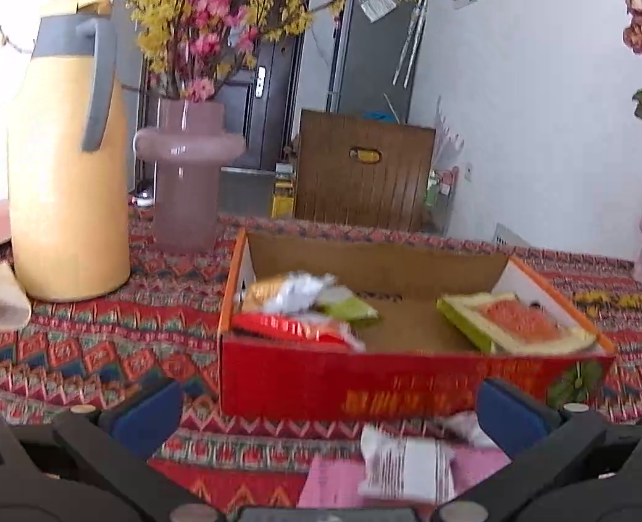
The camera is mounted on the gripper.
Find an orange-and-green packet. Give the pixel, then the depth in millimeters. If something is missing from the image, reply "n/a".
(515,320), 406 mm
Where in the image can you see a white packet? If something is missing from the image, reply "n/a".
(407,468)
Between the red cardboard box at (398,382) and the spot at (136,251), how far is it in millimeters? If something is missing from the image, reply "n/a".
They're about 418 mm apart.
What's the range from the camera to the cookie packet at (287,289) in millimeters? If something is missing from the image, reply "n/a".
Roughly 333 mm.
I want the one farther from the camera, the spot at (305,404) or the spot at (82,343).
The spot at (82,343), I'd say.
